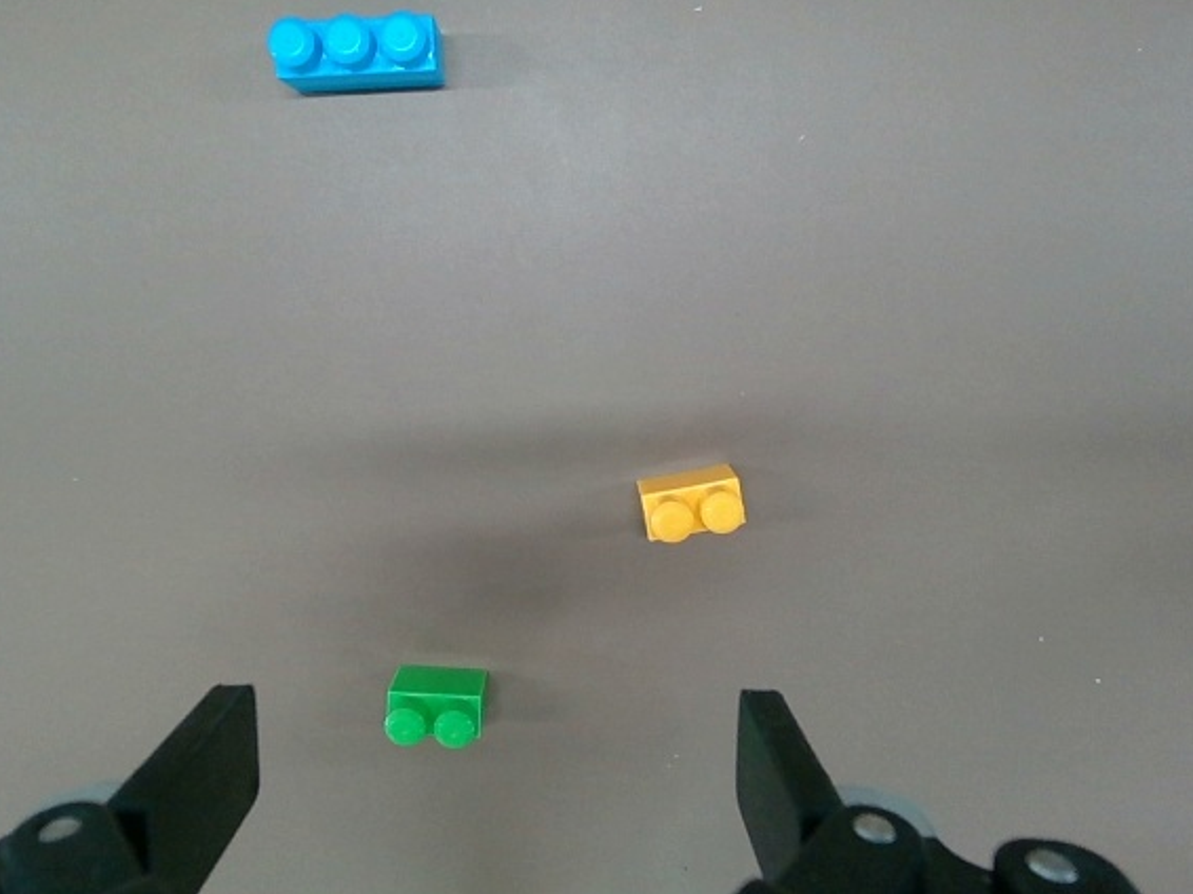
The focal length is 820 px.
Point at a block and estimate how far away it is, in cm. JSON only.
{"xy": [331, 53], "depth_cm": 47.0}
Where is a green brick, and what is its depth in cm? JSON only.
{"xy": [431, 701], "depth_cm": 54.1}
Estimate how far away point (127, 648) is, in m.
0.576
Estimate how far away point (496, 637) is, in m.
0.572
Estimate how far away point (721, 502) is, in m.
0.501
